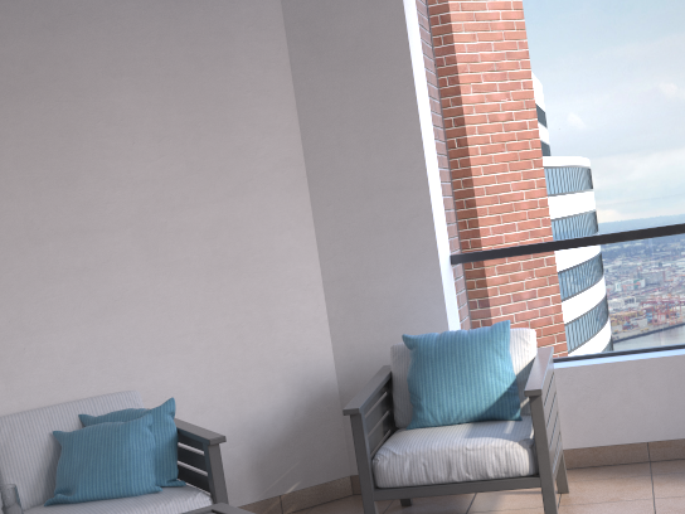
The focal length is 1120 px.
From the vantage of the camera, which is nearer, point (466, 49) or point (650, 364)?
point (650, 364)

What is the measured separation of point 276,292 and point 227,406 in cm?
59

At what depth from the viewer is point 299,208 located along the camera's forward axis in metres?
5.42

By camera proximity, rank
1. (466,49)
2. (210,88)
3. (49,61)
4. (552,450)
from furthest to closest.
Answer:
1. (466,49)
2. (210,88)
3. (49,61)
4. (552,450)

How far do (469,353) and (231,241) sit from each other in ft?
4.13

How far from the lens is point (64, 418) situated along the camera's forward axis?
180 inches

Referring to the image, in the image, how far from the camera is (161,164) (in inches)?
200

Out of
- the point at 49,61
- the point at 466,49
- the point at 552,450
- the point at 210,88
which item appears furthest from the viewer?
the point at 466,49

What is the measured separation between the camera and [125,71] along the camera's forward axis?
197 inches

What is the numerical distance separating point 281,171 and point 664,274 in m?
1.92

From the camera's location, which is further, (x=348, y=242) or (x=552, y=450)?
(x=348, y=242)

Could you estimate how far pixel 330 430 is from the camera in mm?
5442

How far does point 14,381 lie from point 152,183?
1.07 meters

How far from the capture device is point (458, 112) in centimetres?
793

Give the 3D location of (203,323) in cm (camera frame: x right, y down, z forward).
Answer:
(-64, 31, 514)

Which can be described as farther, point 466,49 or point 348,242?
point 466,49

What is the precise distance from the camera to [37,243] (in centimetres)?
477

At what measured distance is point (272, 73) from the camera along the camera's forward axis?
539 cm

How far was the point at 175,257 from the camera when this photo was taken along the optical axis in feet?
16.7

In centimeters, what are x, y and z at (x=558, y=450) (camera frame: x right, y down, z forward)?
(92, 82, 470)

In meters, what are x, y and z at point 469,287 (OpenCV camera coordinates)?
(0.64, 0.16, 5.64)

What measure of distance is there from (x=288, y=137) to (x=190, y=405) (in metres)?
1.36

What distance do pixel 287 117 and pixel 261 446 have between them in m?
1.58
